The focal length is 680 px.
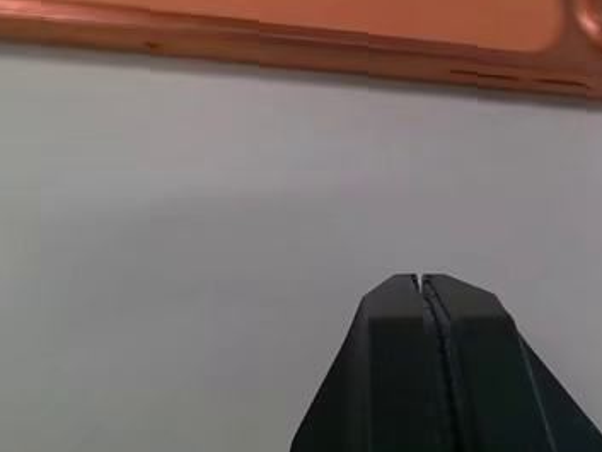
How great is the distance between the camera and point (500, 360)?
0.221ft

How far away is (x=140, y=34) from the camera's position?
0.421 ft

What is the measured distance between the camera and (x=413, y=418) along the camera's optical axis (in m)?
0.062

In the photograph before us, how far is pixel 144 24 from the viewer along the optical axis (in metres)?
0.127

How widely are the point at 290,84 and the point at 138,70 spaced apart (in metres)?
0.029

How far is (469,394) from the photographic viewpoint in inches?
2.49

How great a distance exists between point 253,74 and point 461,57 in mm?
43

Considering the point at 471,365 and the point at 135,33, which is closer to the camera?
the point at 471,365

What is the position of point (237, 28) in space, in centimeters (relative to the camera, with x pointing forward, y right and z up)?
(13.0, -1.2, 3.7)

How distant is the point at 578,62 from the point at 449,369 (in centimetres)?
10.5

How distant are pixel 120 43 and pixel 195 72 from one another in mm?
14

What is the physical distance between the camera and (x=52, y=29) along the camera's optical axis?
126 millimetres

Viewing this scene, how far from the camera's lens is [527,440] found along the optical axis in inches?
2.36

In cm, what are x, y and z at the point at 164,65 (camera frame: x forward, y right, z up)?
(13.1, -2.6, 3.0)

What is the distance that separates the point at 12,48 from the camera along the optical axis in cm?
12.8

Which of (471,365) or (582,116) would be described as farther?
(582,116)

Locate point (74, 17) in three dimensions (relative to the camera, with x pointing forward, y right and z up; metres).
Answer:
(0.126, -0.040, 0.037)

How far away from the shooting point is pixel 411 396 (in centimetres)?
6.4

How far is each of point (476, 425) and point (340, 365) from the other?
0.018m
